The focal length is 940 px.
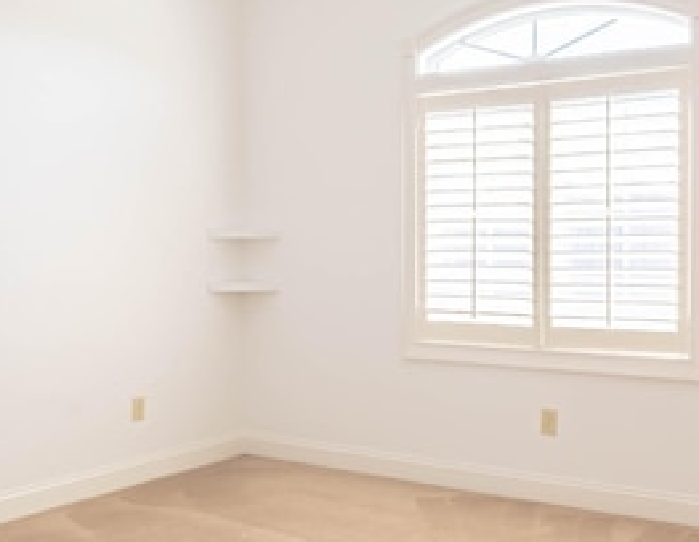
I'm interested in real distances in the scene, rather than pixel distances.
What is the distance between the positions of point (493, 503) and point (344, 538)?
0.83 m

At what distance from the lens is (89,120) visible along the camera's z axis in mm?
4437

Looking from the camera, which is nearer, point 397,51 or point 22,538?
point 22,538

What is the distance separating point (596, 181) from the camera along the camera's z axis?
4.13 meters

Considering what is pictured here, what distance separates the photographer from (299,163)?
16.7ft

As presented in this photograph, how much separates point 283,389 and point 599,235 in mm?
1973

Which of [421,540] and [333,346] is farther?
[333,346]

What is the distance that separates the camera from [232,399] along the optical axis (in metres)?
5.28

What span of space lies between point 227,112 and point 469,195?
1.51 meters

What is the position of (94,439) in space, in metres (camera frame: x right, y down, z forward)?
(-1.21, 0.80, 4.49)

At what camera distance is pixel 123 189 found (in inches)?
182

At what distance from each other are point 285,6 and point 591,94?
6.00 ft

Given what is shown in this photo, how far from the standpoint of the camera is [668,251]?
12.9 ft

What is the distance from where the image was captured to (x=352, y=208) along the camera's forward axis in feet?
16.0

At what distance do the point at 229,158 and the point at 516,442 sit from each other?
2.20 metres

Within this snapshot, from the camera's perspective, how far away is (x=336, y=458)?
16.2ft

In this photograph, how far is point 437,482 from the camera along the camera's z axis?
4.59 metres

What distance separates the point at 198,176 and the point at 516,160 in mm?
1719

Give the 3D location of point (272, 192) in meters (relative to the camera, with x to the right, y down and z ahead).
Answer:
(-0.42, -0.43, 5.19)

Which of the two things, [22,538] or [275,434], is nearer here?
[22,538]

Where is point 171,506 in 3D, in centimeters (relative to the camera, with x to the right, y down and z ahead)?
(-81, 107, 428)
